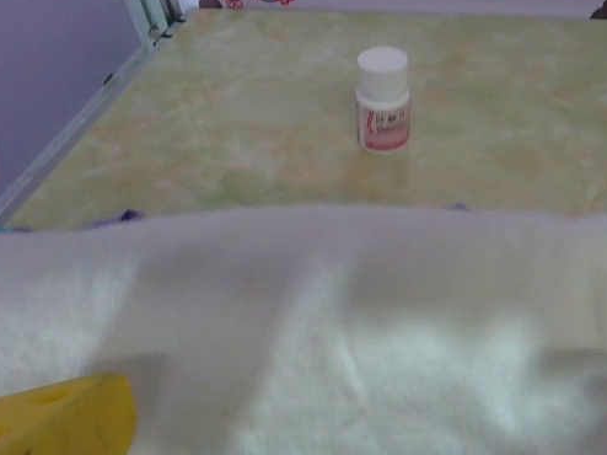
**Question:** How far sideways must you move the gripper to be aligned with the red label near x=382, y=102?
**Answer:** right by 0.3cm

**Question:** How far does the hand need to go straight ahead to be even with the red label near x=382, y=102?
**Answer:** approx. 17.1cm

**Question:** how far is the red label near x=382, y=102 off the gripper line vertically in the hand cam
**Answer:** up by 0.5cm

